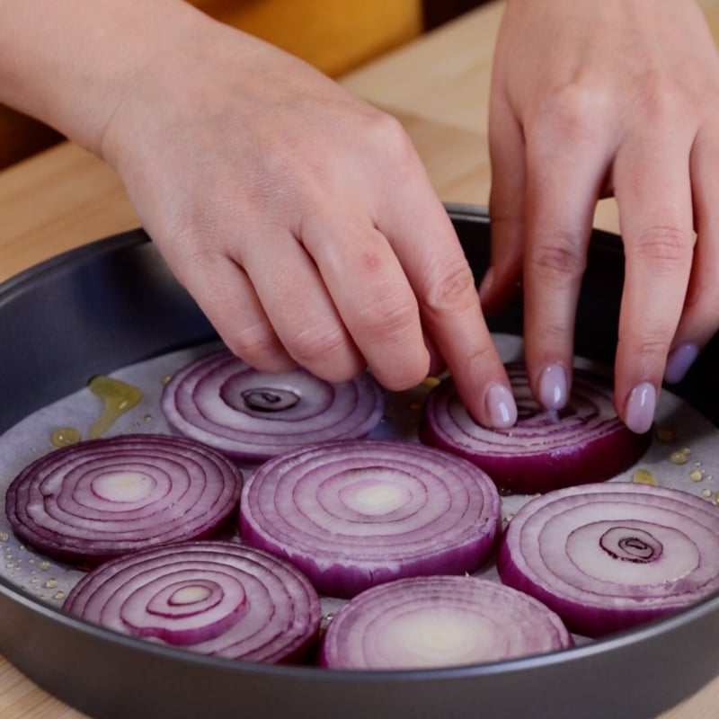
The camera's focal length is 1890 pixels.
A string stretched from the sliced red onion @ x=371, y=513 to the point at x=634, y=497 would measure 7.1 centimetres.
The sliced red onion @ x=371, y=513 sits 50.5 centimetres from the camera.
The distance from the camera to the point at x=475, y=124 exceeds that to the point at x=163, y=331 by 12.0 centimetres.
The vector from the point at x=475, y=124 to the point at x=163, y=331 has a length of 17.9 centimetres.
